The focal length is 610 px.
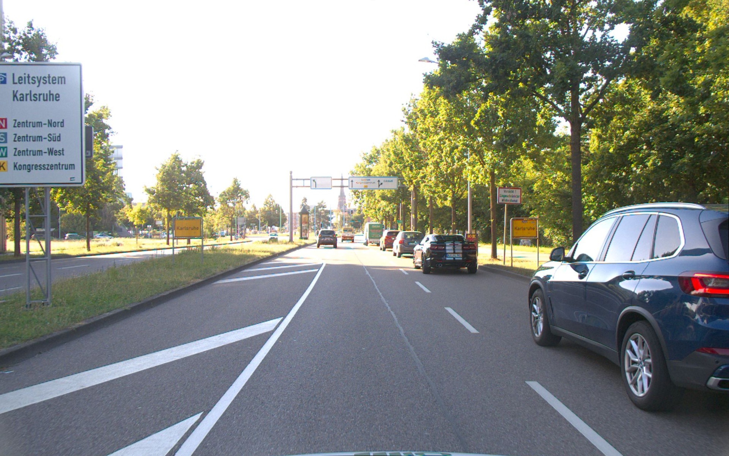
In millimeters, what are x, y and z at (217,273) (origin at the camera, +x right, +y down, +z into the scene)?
(-4585, 1385, 18373)

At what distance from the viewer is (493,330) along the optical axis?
9373 mm

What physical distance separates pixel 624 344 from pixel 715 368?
4.68 feet

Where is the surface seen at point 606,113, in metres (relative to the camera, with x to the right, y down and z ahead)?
(7.91, -3.52, 20.53)

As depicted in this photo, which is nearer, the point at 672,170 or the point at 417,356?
the point at 417,356

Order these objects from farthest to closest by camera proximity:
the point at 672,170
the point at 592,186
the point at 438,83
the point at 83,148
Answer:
the point at 592,186 → the point at 672,170 → the point at 438,83 → the point at 83,148

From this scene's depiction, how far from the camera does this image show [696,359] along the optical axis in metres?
4.62

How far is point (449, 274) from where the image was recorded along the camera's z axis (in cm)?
2088

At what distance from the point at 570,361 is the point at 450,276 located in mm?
12869

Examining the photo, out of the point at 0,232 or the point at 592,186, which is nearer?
the point at 592,186

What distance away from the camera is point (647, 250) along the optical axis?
5.70 metres

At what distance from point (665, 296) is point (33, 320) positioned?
26.4ft

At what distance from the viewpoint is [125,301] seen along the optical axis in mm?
11434

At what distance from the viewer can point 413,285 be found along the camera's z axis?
1678 centimetres

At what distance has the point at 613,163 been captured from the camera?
100ft

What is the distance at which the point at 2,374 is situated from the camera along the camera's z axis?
21.0 feet

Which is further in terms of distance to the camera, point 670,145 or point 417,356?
point 670,145

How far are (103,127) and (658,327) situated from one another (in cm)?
3913

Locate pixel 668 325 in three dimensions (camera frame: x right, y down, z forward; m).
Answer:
(2.54, 0.82, 5.22)

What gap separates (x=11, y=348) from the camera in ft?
23.3

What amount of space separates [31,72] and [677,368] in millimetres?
10493

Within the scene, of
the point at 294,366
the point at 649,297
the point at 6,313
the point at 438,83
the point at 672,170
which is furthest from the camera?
the point at 672,170

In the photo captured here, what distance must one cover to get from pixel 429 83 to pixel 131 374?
49.2 ft
